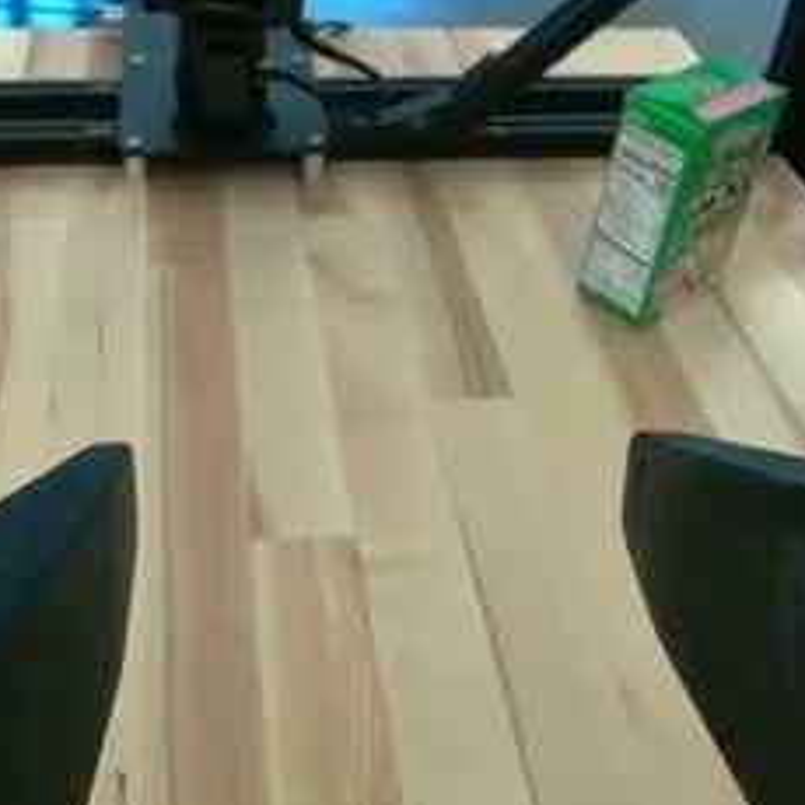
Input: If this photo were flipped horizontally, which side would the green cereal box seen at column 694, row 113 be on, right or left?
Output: left
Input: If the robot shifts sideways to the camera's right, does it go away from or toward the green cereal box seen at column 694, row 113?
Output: toward
